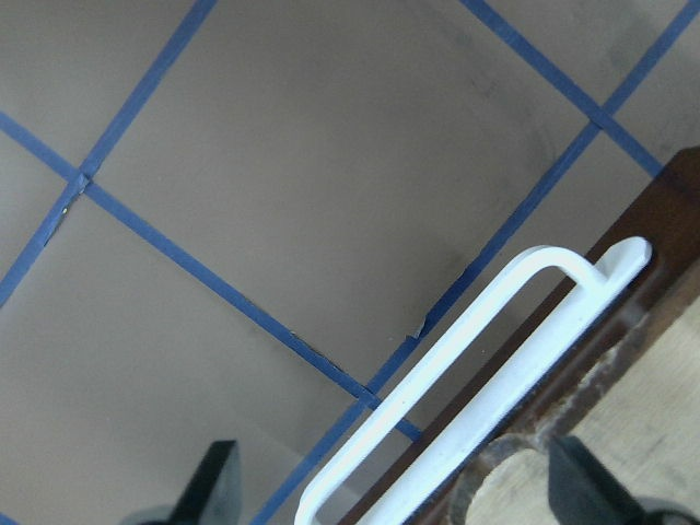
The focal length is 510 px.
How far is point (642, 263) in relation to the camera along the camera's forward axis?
0.186 metres

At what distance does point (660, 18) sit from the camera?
0.320m

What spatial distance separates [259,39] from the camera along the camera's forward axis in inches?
12.33

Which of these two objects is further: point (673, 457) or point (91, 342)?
point (91, 342)

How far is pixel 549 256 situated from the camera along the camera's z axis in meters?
0.195

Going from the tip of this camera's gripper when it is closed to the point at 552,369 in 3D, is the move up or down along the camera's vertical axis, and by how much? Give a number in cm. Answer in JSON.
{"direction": "up", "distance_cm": 1.9}

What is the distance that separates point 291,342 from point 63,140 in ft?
0.642

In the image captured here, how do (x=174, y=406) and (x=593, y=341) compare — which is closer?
(x=593, y=341)

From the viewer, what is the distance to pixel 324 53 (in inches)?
12.43

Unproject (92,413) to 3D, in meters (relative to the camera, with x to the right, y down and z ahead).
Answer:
(-0.185, 0.108, 0.352)

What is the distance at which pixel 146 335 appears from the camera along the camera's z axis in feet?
1.128

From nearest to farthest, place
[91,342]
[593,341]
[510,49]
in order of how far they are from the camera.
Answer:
1. [593,341]
2. [510,49]
3. [91,342]

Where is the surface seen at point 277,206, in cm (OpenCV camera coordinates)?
(-5.2, -3.5, 33.2)

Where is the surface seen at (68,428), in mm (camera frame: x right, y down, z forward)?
(-202, 119, 354)

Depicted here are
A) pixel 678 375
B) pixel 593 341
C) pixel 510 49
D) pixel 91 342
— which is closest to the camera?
pixel 593 341

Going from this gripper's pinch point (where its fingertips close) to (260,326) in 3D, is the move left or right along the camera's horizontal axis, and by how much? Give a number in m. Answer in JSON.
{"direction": "left", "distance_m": 0.076}

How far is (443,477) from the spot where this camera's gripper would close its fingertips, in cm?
5.1

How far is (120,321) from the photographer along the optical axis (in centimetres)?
34.1

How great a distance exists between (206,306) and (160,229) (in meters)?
0.059

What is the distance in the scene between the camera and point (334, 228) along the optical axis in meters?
0.336

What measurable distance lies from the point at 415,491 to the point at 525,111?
0.242m

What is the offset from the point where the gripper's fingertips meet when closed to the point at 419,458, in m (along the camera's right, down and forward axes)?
(0.017, 0.027, 0.060)

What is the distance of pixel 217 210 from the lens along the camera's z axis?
0.331 m

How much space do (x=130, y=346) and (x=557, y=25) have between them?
350 mm

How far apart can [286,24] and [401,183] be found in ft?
0.399

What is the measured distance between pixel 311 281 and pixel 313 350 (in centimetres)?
4.9
